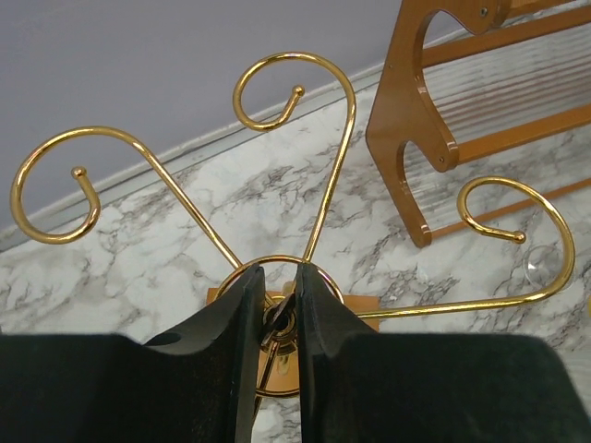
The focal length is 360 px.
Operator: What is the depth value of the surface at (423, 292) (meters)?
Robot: 0.47 meters
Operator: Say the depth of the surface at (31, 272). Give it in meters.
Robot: 0.48 meters
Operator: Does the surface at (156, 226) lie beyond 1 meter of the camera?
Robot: no
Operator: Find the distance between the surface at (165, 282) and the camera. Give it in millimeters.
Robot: 476 millimeters
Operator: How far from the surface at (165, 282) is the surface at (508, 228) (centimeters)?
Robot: 47 centimeters
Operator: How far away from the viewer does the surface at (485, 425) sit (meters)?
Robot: 0.03 meters
